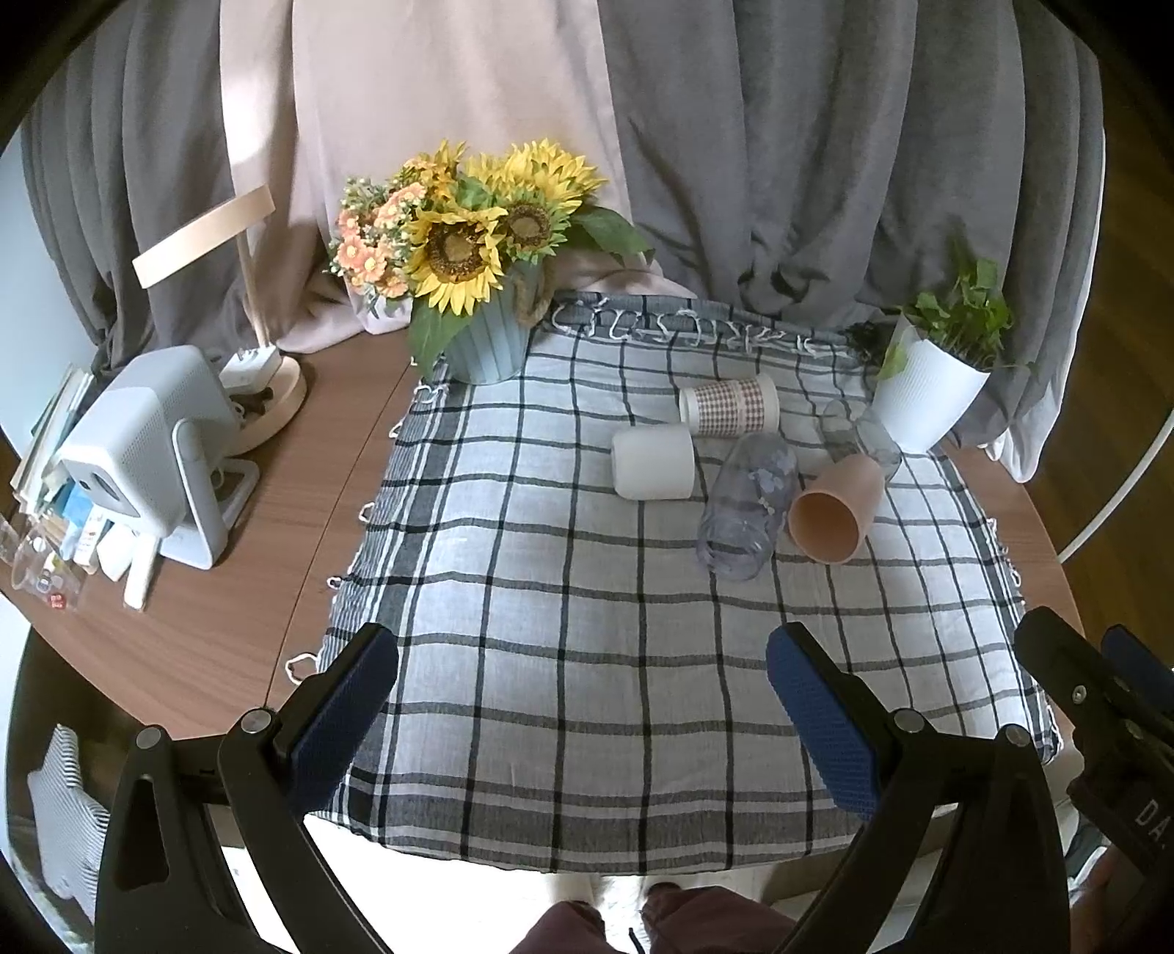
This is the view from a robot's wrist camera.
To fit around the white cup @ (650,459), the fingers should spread 6.9 cm.
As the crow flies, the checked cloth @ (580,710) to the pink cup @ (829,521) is 27.8 cm.
